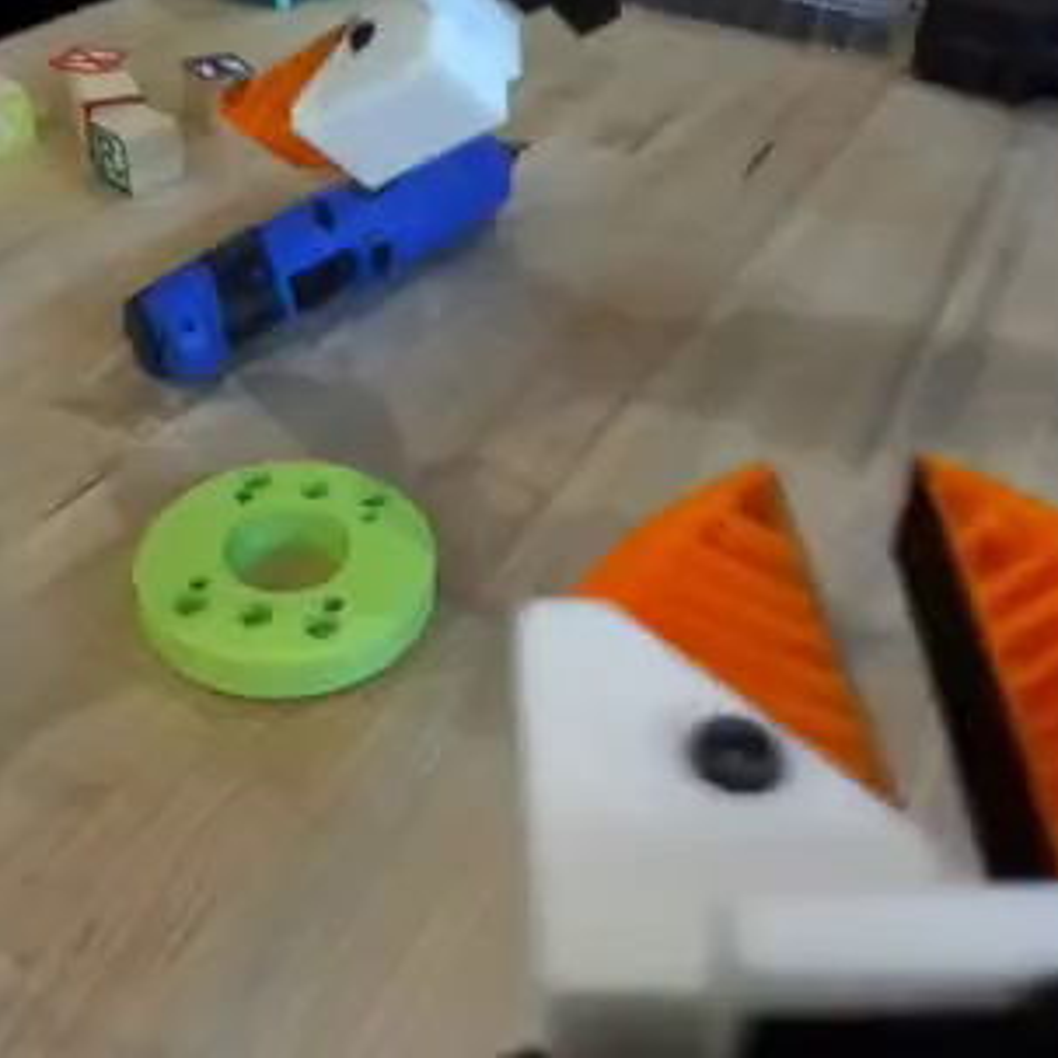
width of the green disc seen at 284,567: 86 mm
